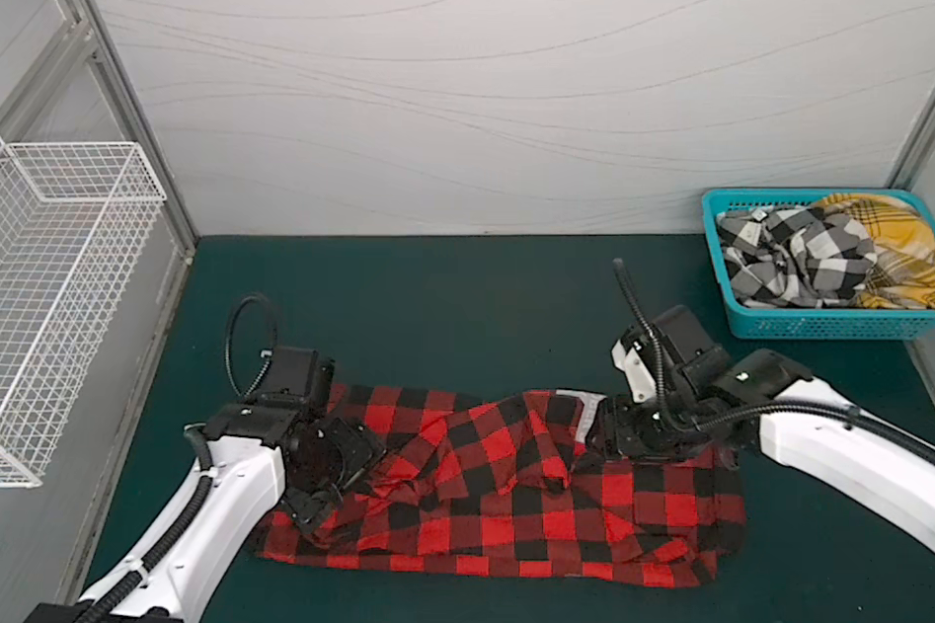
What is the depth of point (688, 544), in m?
0.88
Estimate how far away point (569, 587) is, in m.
0.87
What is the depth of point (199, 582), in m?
0.48
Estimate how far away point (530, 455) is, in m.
0.92
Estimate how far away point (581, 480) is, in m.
0.94
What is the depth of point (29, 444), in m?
0.59
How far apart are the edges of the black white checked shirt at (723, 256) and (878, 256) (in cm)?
21.8
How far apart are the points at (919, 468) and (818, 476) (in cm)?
8.3
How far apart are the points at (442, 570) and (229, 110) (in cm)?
72.2
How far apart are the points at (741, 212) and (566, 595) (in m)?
0.67
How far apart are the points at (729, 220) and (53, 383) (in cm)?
95.5
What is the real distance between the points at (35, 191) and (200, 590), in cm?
57.2
